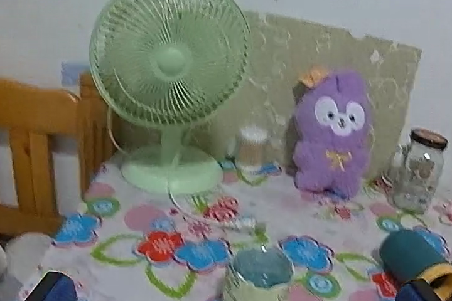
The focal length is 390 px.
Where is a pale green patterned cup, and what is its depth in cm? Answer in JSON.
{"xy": [258, 289], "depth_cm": 32.9}
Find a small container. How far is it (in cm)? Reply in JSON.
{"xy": [252, 144], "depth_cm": 68.9}
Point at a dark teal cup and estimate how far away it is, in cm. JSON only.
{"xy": [414, 258], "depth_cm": 42.3}
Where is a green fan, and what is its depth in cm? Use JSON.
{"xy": [169, 78], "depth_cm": 47.3}
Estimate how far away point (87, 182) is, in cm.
71.8
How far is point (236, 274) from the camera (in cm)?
34.1
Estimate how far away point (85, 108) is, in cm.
66.0
